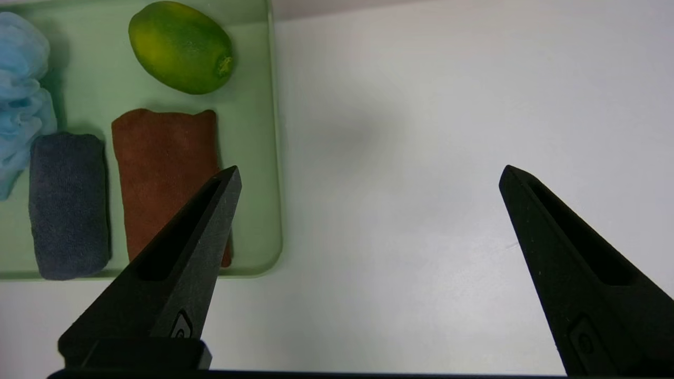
At its longest, the grey towel located at (69,206) measures roughly 0.13 meters.
The 3D distance between the brown towel located at (157,158) and the grey towel located at (69,206) comes to 0.10 meters.
